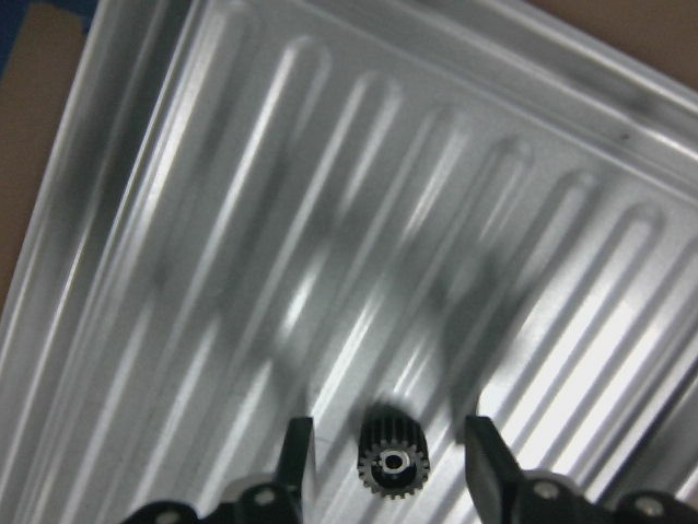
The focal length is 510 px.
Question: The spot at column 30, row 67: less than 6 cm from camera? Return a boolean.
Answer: false

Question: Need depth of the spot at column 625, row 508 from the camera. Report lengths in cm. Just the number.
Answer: 10.3

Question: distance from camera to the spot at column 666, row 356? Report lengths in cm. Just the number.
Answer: 14.7

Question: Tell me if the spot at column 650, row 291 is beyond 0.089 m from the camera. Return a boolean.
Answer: true

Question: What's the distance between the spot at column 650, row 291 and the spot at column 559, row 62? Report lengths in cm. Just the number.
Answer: 6.9

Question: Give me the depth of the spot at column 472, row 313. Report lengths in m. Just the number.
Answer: 0.148

